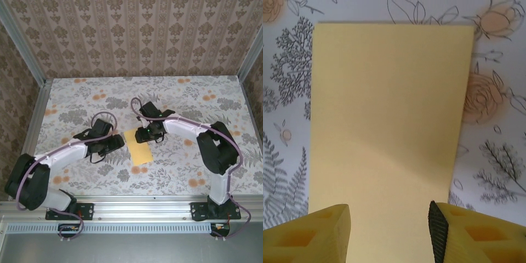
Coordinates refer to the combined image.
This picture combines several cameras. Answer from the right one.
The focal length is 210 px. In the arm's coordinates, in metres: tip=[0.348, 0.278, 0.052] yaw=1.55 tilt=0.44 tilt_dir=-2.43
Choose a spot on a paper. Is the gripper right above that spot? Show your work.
Paper: pixel (387, 104)
Spot straight below the gripper: (409, 182)
Offset right in the picture ≈ -0.013 m
Offset up in the picture ≈ 0.047 m
Picture right, in the arm's axes = (cos(yaw), sin(yaw)) = (cos(1.55), sin(1.55)) = (0.021, 1.000)
Picture up, in the arm's axes = (-sin(yaw), cos(yaw)) = (-1.000, 0.021)
Move = offset right × picture right + offset up × picture up = -0.013 × (0.021, 1.000) + 0.047 × (-1.000, 0.021) = (-0.047, -0.012) m
Target = tip + move = (0.348, 0.278) + (-0.047, -0.012) = (0.301, 0.266) m
Distance to move = √((-0.047)² + (-0.012)²) = 0.049 m
Lined up (within 0.02 m)? 0.049 ≥ 0.02, so no
